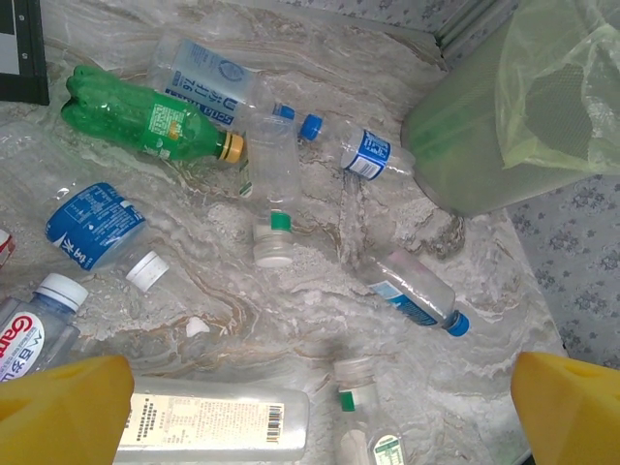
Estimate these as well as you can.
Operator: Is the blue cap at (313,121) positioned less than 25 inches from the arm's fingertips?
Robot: Yes.
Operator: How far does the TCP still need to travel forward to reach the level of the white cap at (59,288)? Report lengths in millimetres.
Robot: 165 millimetres.
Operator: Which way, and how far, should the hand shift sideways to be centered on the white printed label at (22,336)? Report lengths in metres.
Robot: Left 0.20 metres.
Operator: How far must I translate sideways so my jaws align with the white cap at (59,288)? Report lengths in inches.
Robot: Left 8 inches.
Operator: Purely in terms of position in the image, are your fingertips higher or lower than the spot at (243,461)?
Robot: Higher.
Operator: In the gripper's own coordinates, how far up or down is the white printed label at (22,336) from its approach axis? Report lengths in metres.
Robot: Down 0.10 metres.
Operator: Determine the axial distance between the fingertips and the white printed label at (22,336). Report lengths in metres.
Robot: 0.13 metres.
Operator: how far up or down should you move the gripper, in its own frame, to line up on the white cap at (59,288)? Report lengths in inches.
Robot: Down 3 inches.
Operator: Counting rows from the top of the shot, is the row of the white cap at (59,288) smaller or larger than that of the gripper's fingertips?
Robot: Smaller.
